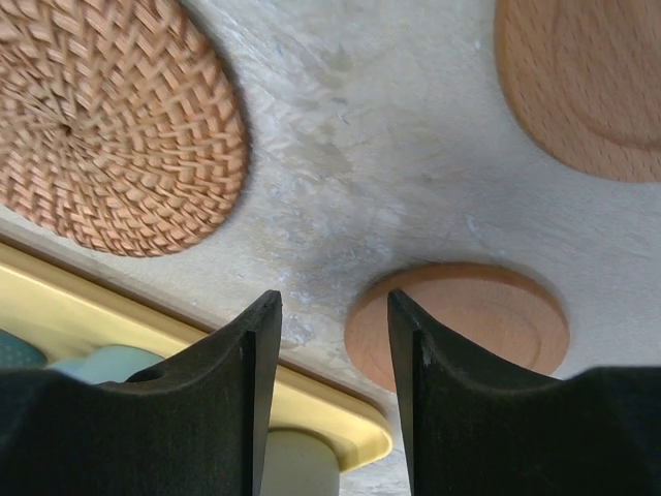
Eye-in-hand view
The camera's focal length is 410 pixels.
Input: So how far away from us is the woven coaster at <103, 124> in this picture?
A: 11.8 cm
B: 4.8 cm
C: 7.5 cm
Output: A
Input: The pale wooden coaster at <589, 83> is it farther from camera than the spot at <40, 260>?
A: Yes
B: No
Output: B
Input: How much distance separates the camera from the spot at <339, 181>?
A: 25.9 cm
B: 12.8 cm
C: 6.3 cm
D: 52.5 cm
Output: B
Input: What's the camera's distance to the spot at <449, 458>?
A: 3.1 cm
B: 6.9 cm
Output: B
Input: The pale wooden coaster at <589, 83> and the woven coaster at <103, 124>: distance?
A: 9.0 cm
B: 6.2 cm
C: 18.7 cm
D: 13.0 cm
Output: D
